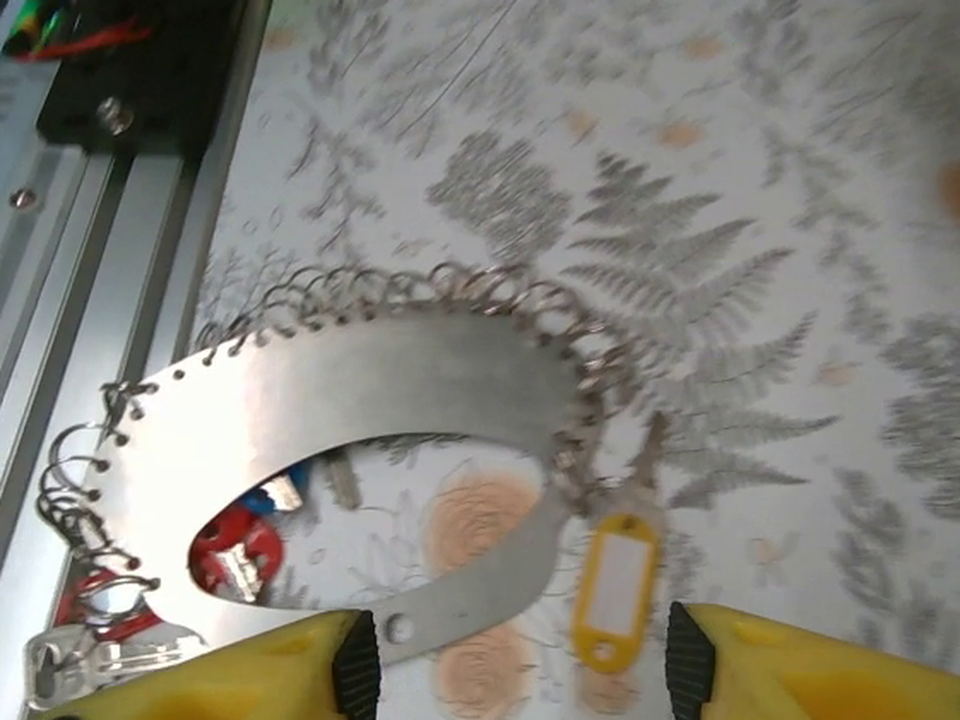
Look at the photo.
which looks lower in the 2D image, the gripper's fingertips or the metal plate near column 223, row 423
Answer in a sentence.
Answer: The gripper's fingertips are lower in the 2D image.
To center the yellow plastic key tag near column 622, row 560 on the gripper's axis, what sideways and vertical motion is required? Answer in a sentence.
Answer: To line the gripper up with the yellow plastic key tag near column 622, row 560 in its own frame, it should move 3.4 cm right and 7.0 cm down.
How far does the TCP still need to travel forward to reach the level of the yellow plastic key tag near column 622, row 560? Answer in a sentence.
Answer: The yellow plastic key tag near column 622, row 560 lies ahead of the gripper tips, along the gripper axis, by 10.1 cm.
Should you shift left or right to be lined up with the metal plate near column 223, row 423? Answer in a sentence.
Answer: The lateral correction needed for the metal plate near column 223, row 423 is to the left.
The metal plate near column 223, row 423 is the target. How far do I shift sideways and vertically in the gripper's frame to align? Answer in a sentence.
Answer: To center the metal plate near column 223, row 423 on the tool axis, the gripper moves 10.0 cm left and 3.6 cm down.
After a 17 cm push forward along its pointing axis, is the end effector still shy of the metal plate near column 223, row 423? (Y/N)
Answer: N
